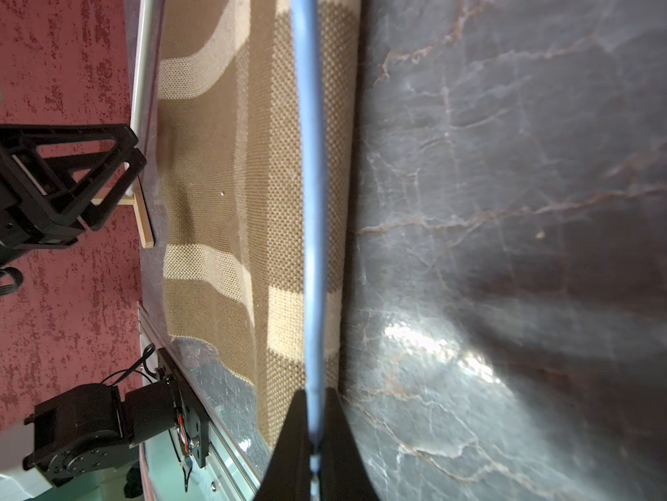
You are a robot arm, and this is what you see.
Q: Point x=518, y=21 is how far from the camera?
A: Its depth is about 3.4 in.
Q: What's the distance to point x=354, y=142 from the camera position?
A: Somewhere near 5.2 in.
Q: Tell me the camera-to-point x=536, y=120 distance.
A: Maybe 3.4 in.
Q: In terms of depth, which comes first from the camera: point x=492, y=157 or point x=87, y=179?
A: Point x=492, y=157 is in front.
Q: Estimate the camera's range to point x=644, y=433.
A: Estimated at 3.1 in.
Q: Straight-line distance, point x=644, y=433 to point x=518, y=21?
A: Somewhere around 4.4 in.
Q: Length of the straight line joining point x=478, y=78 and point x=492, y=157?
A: I'd say 1.0 in.
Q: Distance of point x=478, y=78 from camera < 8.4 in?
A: Yes
